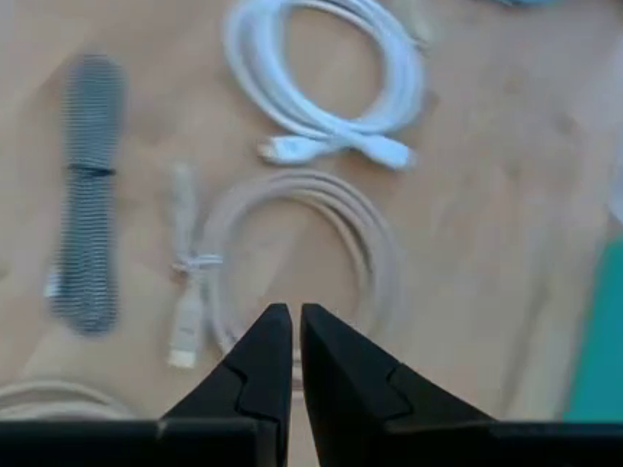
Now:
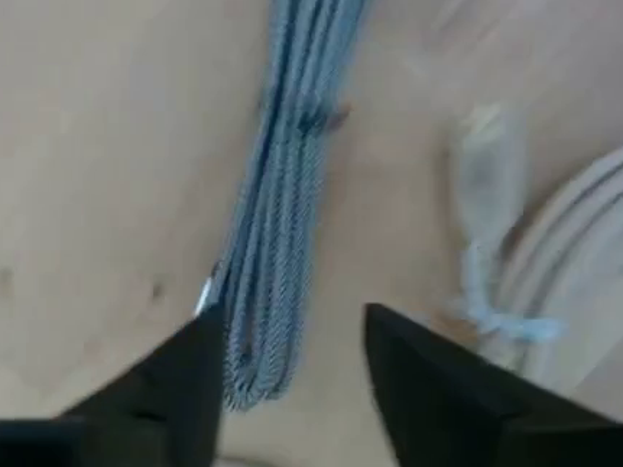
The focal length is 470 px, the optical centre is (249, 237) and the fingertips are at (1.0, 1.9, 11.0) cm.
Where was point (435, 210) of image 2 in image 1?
[159, 215]
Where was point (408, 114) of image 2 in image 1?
[142, 172]
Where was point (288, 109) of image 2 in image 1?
[85, 168]
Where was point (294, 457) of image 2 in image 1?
[95, 373]
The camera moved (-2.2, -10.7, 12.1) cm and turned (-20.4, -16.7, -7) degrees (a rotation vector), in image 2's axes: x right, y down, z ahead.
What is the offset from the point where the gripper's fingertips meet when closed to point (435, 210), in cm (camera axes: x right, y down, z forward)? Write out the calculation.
Match in image 1: (159, 215)
Lens distortion: small
Without the rotation = (159, 215) rotated by (20.4, 16.7, 7) degrees = (311, 34)
Shift in y = 34 - 210 = -176 px
Pixels from centre = 34 - 237 = -203 px
Depth = (focal length · move down - pixels from centre · move ahead) / shift = (470 · (-10.7) - (-203) · 12.1) / (-176) = (-5029 - (-2456.3)) / (-176) = -2572.7 / (-176) = 14.6 cm
Right of the camera = (x - centre x) · depth / focal length = (435 - 249) · 14.6 / 470 = 5.8 cm
Down from the camera = (y - centre y) · depth / focal length = (210 - 237) · 14.6 / 470 = -0.8 cm
From the fingertips = (right, down, depth) - fingertips = (5.8, -0.8, 14.6) - (1.0, 1.9, 11.0) = (4.8, -2.7, 3.6) cm
Between the fingers? no
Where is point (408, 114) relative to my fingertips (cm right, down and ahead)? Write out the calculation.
Match in image 1: (142, 172)
Lens distortion: small
Without the rotation = (142, 172) rotated by (20.4, 16.7, 7) degrees = (298, -19)
Shift in y = -19 - 114 = -133 px
Pixels from centre = -19 - 237 = -256 px
Depth = (focal length · move down - pixels from centre · move ahead) / shift = (470 · (-10.7) - (-256) · 12.1) / (-133) = (-5029 - (-3097.6)) / (-133) = -1931.4 / (-133) = 14.5 cm
Right of the camera = (x - centre x) · depth / focal length = (408 - 249) · 14.5 / 470 = 4.9 cm
Down from the camera = (y - centre y) · depth / focal length = (114 - 237) · 14.5 / 470 = -3.8 cm
From the fingertips = (right, down, depth) - fingertips = (4.9, -3.8, 14.5) - (1.0, 1.9, 11.0) = (3.9, -5.7, 3.5) cm
Between the fingers? no
